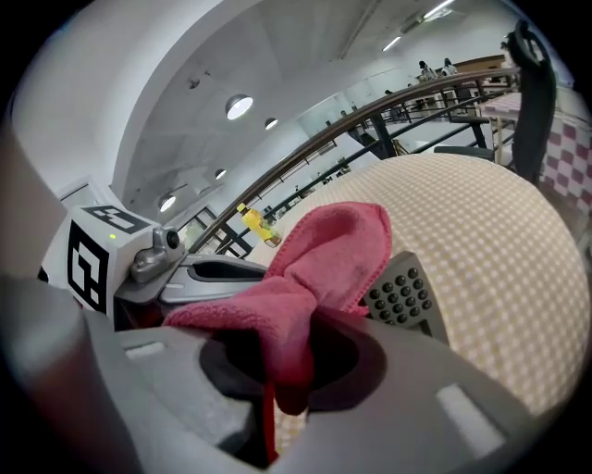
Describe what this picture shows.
A wide-angle view from a gripper shows it holding a cloth over a table with a checked tablecloth, in a bright room with a railing and ceiling lights.
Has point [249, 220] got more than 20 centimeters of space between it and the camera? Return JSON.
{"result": true}
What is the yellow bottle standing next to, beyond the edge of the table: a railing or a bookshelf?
The yellow bottle is next to a railing.
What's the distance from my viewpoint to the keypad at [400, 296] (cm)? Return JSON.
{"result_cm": 11}
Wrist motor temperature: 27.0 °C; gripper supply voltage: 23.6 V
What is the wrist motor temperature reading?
27.0 °C
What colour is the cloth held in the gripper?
The cloth is pinkish red.
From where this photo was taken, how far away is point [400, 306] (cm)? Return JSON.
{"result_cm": 11}
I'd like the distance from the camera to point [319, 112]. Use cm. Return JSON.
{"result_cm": 531}
